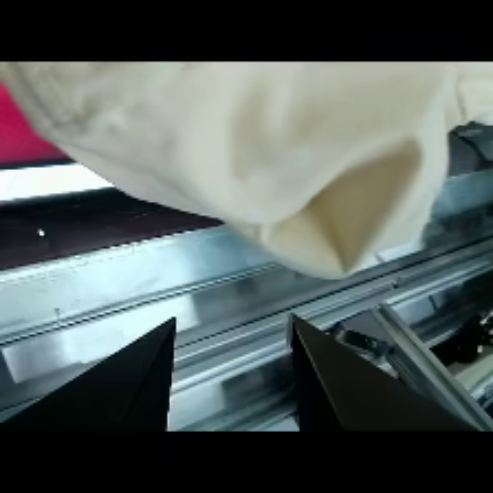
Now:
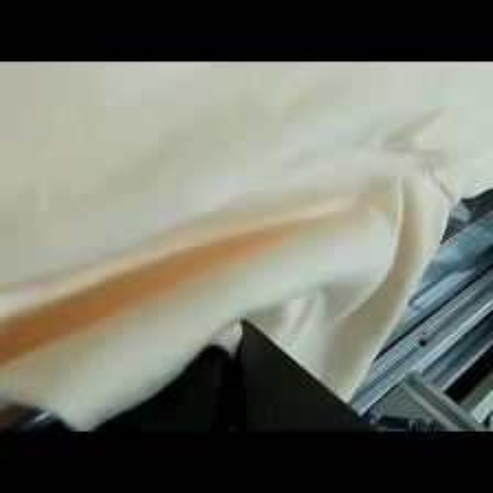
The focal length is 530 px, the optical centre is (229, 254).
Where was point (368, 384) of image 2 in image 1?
[343, 304]
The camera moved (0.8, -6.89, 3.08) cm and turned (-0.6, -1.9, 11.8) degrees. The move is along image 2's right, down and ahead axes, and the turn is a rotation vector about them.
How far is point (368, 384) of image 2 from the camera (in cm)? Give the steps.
Match in image 1: (343, 304)
Lens distortion: small
Without the rotation = (343, 304) rotated by (0.6, 1.9, -11.8) degrees = (369, 272)
Parallax in y = 272 - 384 = -112 px
Pixels from centre = 272 - 254 = 18 px
Depth = (focal length * move down - pixels from centre * move ahead) / parallax = (530 * (-6.89) - 18 * 3.08) / (-112) = (-3651.7 - 55.44) / (-112) = -3707.14 / (-112) = 33.1 cm
